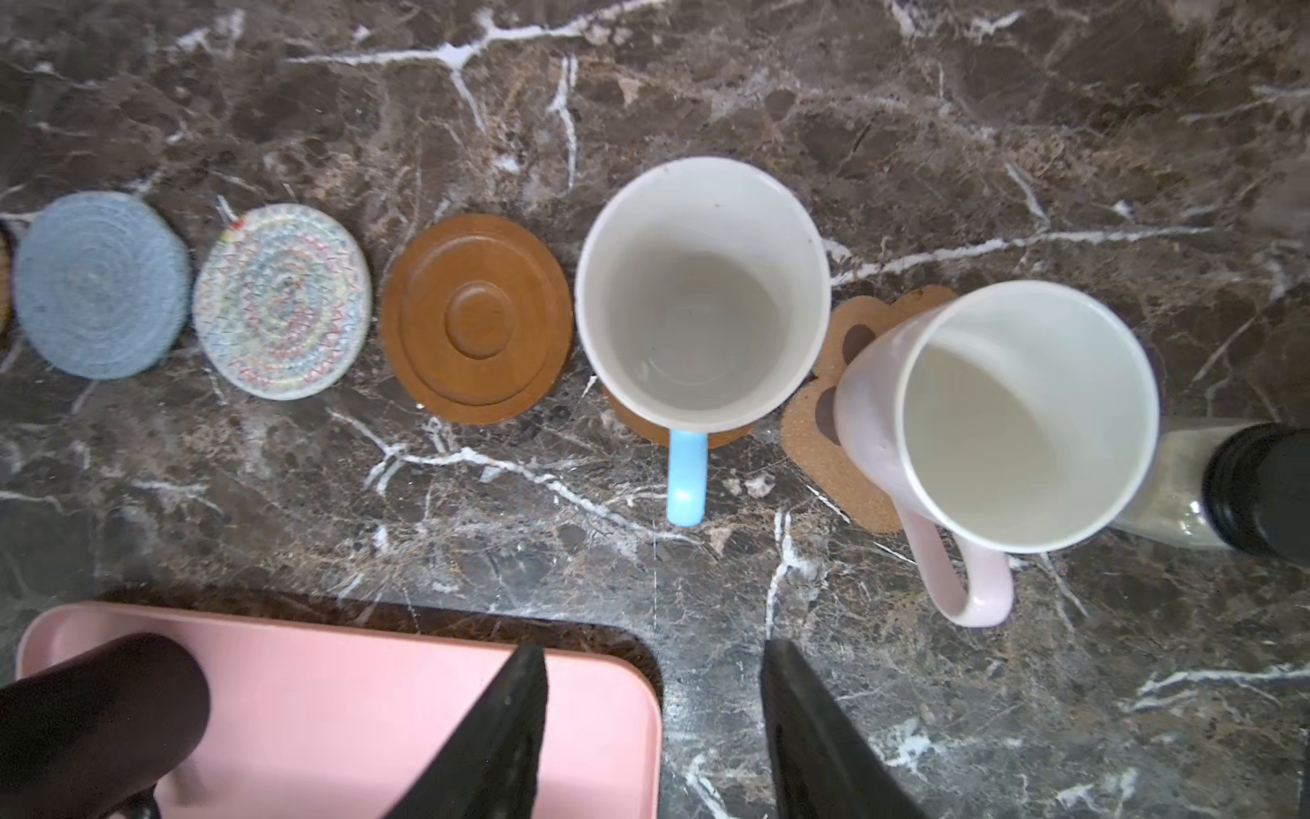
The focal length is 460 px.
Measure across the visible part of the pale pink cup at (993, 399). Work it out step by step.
Real size ≈ 8.1 cm
Endpoints: (939, 307), (1077, 541)
Size in the image = √((1077 - 939)² + (541 - 307)²) = 272 px
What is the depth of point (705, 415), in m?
0.153
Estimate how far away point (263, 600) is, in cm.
27.6
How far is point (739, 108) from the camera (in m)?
0.258
